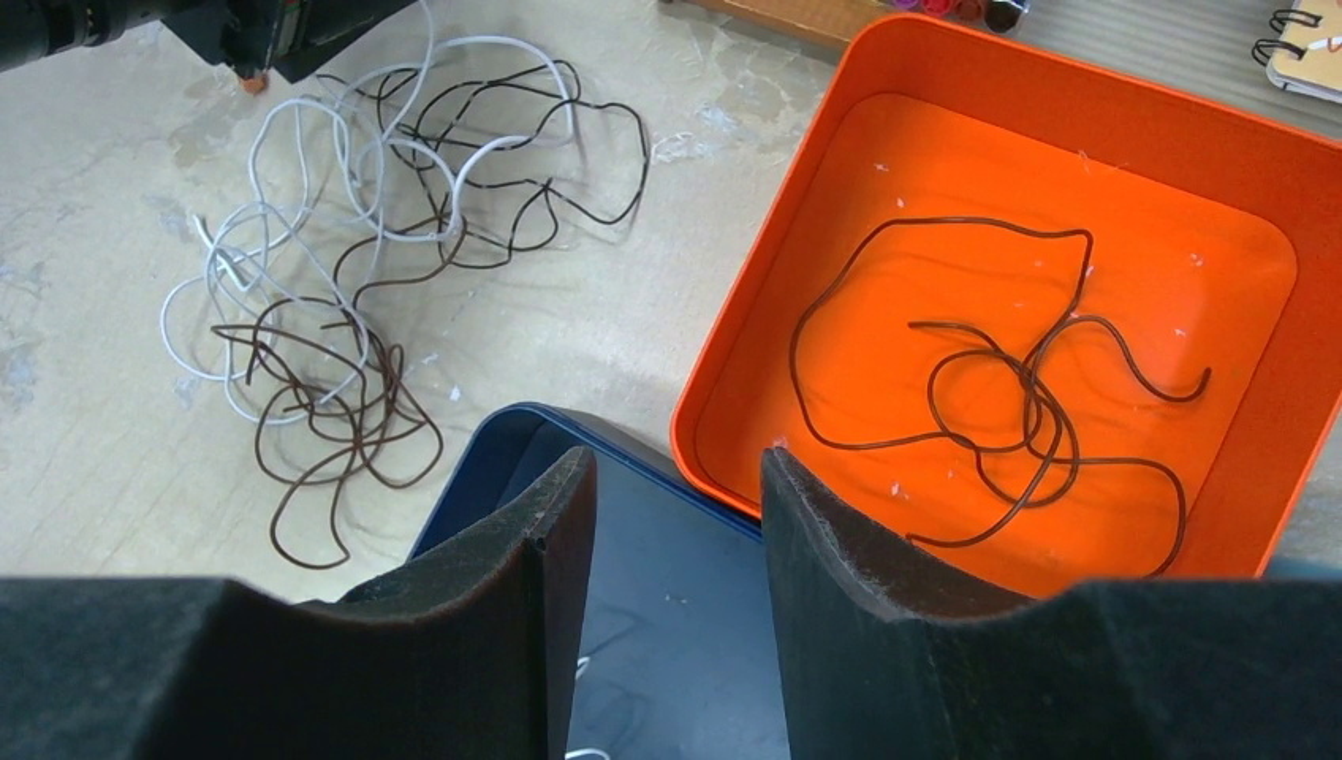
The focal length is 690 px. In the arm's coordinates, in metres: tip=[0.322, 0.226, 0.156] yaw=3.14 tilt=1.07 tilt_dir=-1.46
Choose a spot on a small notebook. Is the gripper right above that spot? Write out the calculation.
Small notebook: at (1301, 56)
Spot straight below the gripper: (749, 480)
Error right in the image ~ 0.201 m
Error up in the image ~ 0.144 m
Image right, in the arm's axes = (cos(yaw), sin(yaw)) = (cos(3.14), sin(3.14)) = (-1.000, 0.002)
Image up, in the arm's axes = (-sin(yaw), cos(yaw)) = (-0.002, -1.000)
Move = error right * image right + error up * image up = 0.201 * (-1.000, 0.002) + 0.144 * (-0.002, -1.000) = (-0.201, -0.144) m
Goal = tip + move = (0.322, 0.226) + (-0.201, -0.144) = (0.121, 0.082) m
Length of the move = sqrt((-0.201)**2 + (-0.144)**2) = 0.247 m
Lined up (within 0.02 m)? 0.247 >= 0.02, so no
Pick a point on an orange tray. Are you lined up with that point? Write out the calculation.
Orange tray: at (970, 127)
Spot straight below the gripper: (749, 480)
Error right in the image ~ 0.096 m
Error up in the image ~ 0.144 m
Image right, in the arm's axes = (cos(yaw), sin(yaw)) = (cos(3.14), sin(3.14)) = (-1.000, 0.002)
Image up, in the arm's axes = (-sin(yaw), cos(yaw)) = (-0.002, -1.000)
Move = error right * image right + error up * image up = 0.096 * (-1.000, 0.002) + 0.144 * (-0.002, -1.000) = (-0.096, -0.144) m
Goal = tip + move = (0.322, 0.226) + (-0.096, -0.144) = (0.226, 0.082) m
Length of the move = sqrt((-0.096)**2 + (-0.144)**2) = 0.173 m
Lined up (within 0.02 m)? 0.173 >= 0.02, so no
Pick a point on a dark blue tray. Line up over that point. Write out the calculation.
Dark blue tray: at (678, 697)
Spot straight below the gripper: (749, 480)
Error right in the image ~ -0.032 m
Error up in the image ~ -0.090 m
Image right, in the arm's axes = (cos(yaw), sin(yaw)) = (cos(3.14), sin(3.14)) = (-1.000, 0.002)
Image up, in the arm's axes = (-sin(yaw), cos(yaw)) = (-0.002, -1.000)
Move = error right * image right + error up * image up = -0.032 * (-1.000, 0.002) + (-0.090) * (-0.002, -1.000) = (0.032, 0.090) m
Goal = tip + move = (0.322, 0.226) + (0.032, 0.090) = (0.354, 0.316) m
Length of the move = sqrt(0.032**2 + 0.090**2) = 0.096 m
Lined up before the move (within 0.02 m)? 0.096 >= 0.02, so no
